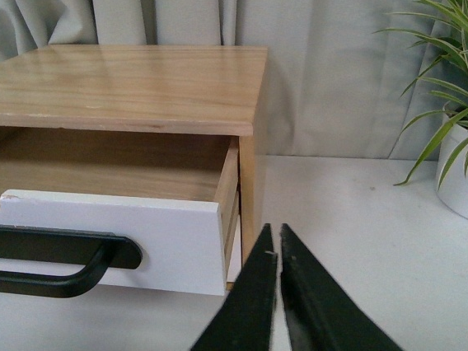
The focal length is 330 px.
(1) Would the hand remain short of the handle at (61, 257) following a 6 cm forward move along its axis? (yes/no)
Solution: yes
(2) Could you tell me the side and height adjustment to line the gripper up with the handle at (61, 257) in cm?
Solution: left: 12.7 cm, then down: 9.5 cm
